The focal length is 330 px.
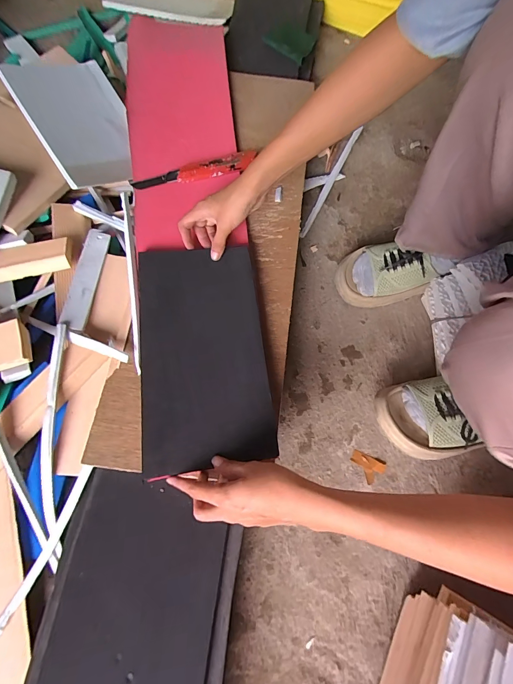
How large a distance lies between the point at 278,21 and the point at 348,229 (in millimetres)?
571

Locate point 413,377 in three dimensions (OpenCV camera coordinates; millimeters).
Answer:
(254, 56, 520)

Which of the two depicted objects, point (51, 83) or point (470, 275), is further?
point (51, 83)

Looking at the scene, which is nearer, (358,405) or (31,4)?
(358,405)

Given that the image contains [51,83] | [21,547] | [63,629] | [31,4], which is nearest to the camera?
[63,629]

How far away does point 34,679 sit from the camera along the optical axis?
34.7cm

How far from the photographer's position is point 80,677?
13.42 inches

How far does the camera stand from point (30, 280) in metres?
0.451

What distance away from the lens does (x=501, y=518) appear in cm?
25.6

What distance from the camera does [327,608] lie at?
16.36 inches

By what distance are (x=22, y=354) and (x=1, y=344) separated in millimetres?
30

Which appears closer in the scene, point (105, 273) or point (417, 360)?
point (105, 273)

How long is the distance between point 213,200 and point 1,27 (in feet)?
2.625

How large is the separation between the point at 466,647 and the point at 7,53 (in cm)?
119.6

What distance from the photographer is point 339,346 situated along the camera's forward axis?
1.700ft

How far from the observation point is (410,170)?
63.7cm

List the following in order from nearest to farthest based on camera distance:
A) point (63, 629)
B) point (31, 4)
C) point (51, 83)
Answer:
1. point (63, 629)
2. point (51, 83)
3. point (31, 4)

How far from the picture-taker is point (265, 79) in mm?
579

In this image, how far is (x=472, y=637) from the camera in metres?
0.295

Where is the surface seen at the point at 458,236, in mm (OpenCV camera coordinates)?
(256, -134, 398)

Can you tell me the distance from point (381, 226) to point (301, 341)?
0.913 ft

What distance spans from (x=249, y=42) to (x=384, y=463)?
35.92 inches

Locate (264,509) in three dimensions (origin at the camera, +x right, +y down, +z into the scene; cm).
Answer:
(0.8, 15.4, 31.0)
